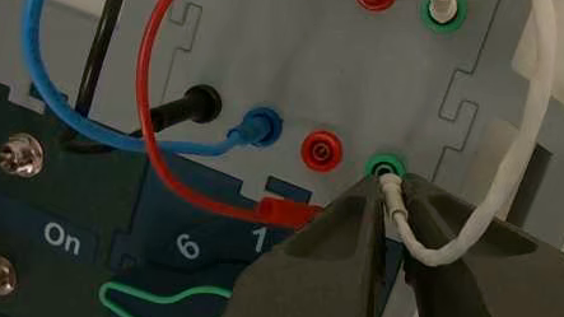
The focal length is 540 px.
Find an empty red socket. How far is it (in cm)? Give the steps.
Pixel: (320, 150)
Edge pixels: (301, 151), (343, 151)
Size in the image = 343 - 301 = 42 px
Physical size: about 1.4 cm
Depth = focal length * physical size / size in the image = 540 * 1.4 / 42 = 18.0 cm
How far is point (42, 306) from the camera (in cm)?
21.4
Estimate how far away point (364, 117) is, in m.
0.179
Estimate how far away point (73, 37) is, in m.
0.196
